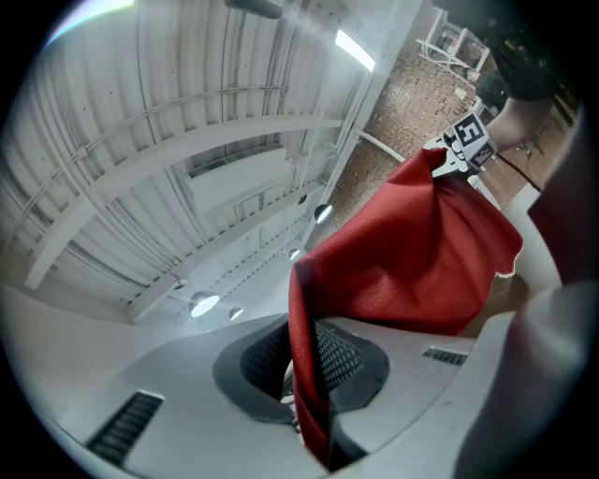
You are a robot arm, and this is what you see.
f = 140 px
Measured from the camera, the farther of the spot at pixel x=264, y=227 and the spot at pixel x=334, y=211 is the spot at pixel x=334, y=211.
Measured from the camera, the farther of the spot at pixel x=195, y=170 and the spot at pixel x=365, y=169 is the spot at pixel x=365, y=169.
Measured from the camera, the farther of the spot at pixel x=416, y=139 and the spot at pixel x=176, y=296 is the spot at pixel x=176, y=296.
